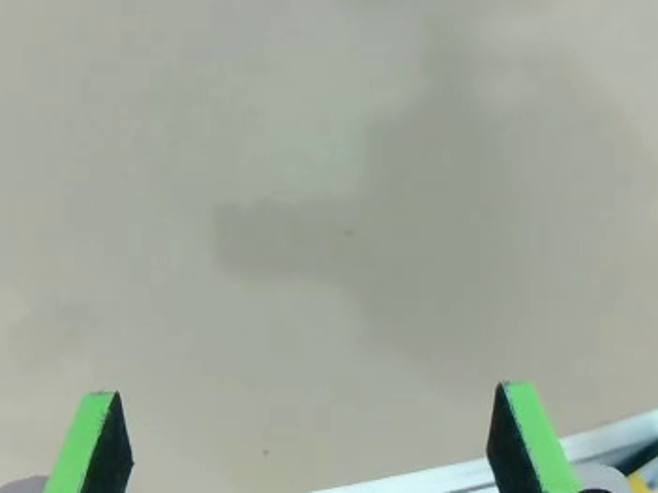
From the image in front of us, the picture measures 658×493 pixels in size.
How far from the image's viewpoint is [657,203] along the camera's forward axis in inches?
11.52

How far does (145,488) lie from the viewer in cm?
34.7

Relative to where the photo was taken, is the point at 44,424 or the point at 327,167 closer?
the point at 327,167

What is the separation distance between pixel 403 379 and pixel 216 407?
0.093 m

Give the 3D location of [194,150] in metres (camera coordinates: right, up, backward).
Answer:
(-0.059, 0.042, -0.294)

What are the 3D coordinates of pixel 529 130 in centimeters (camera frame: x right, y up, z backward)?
(8.8, 5.0, -28.6)

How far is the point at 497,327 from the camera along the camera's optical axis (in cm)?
31.2

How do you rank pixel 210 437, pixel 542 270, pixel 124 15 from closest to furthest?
1. pixel 124 15
2. pixel 542 270
3. pixel 210 437

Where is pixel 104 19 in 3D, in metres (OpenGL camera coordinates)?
(-0.099, 0.100, -0.278)

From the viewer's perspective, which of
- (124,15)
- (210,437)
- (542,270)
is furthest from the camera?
(210,437)

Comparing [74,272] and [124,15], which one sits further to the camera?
[74,272]

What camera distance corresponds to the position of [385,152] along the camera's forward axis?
0.955ft

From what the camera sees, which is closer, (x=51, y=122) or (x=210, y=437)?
(x=51, y=122)

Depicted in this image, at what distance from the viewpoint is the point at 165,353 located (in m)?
0.322

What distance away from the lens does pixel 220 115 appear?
11.37 inches

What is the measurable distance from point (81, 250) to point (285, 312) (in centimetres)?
10.2

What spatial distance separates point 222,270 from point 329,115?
86mm

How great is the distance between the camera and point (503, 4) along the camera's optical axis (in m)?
0.271

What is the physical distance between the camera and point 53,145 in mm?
295

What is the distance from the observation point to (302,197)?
0.978 ft

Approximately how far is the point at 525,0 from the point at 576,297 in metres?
0.137

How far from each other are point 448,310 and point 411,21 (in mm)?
131

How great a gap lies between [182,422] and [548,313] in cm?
18.8
